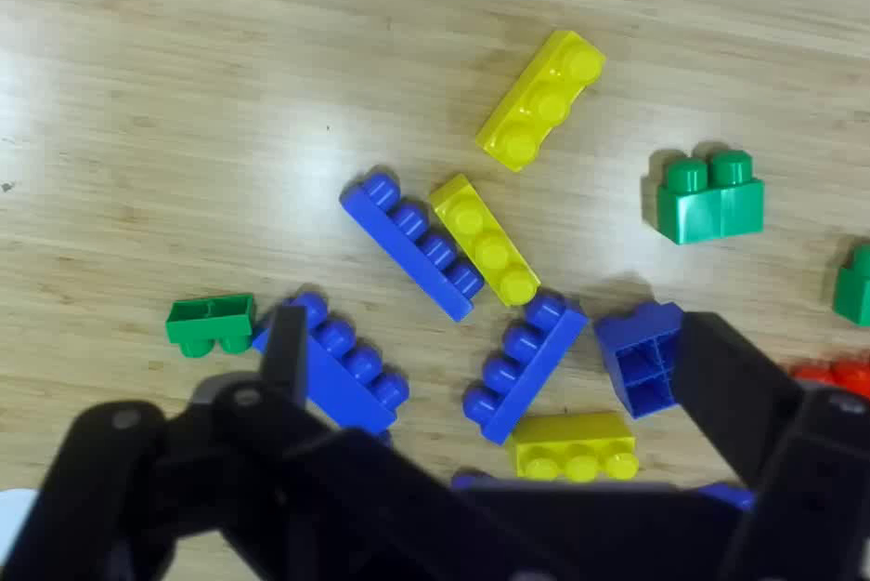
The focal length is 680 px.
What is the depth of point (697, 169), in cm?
48.8
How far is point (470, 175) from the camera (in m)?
0.514
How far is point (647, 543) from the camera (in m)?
0.086
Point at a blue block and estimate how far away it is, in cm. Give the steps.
Position in the image: (633, 360)
Endpoints: (633, 310), (667, 408)
Size in pixels = √((667 - 633)² + (408 - 310)²) = 104 px
Real size ≈ 7.8 cm
Distance = focal length · real size / size in pixels = 680 · 7.8 / 104 = 51.0 cm
